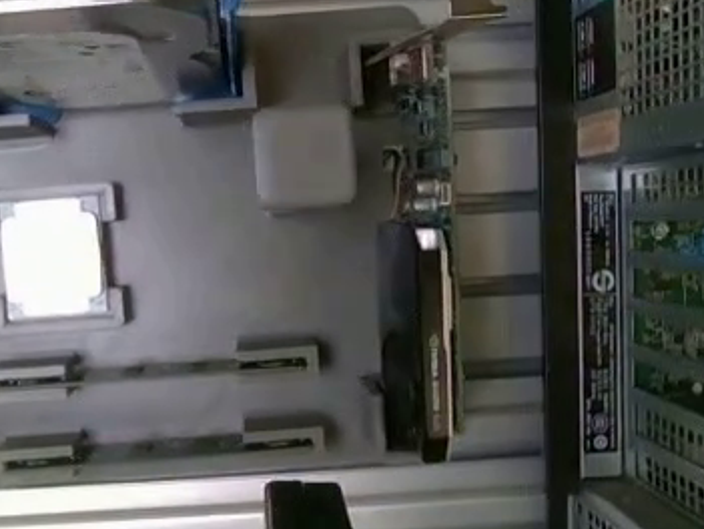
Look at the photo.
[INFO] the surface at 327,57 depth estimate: 0.361m.
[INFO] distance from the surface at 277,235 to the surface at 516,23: 0.150m.
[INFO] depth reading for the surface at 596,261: 0.371m.
